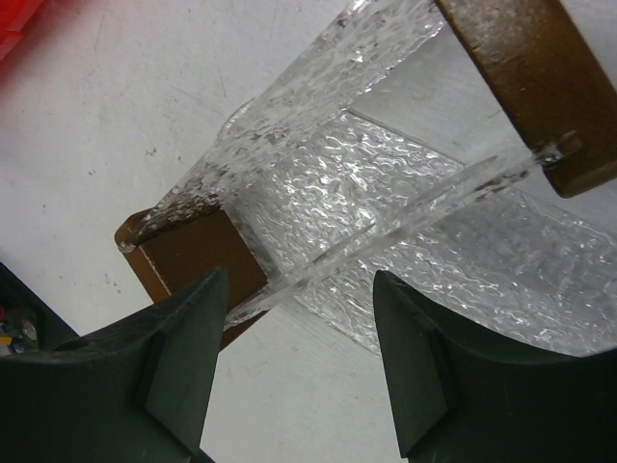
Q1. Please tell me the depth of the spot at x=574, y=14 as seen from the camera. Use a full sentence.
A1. From where the picture was taken, the spot at x=574, y=14 is about 5.1 in away.

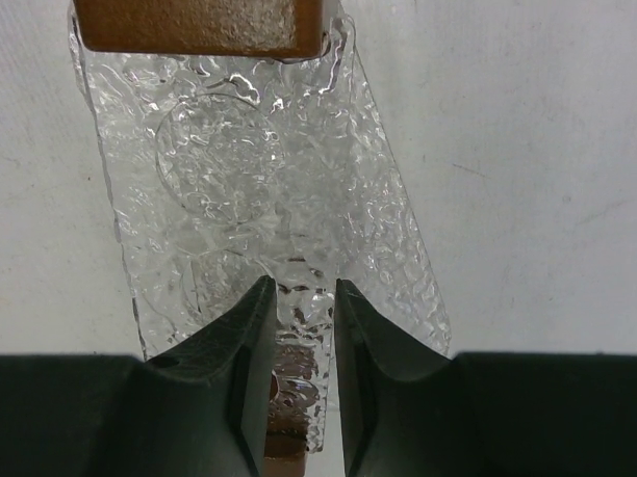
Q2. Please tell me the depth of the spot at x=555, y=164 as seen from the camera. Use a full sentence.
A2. From where the picture was taken, the spot at x=555, y=164 is about 8.1 in away.

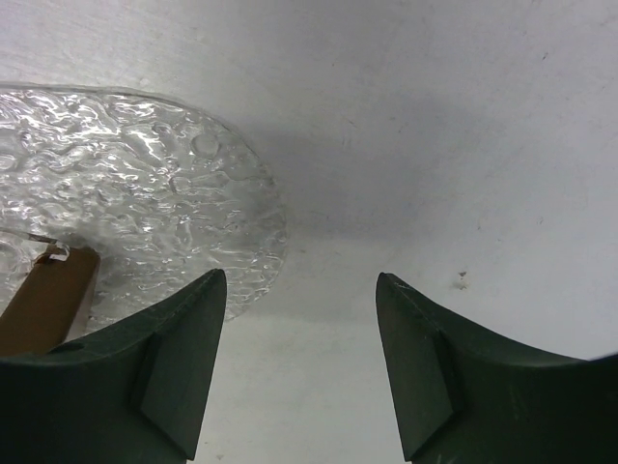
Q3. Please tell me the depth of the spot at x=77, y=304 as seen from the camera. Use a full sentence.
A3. From where the picture was taken, the spot at x=77, y=304 is about 5.2 in away.

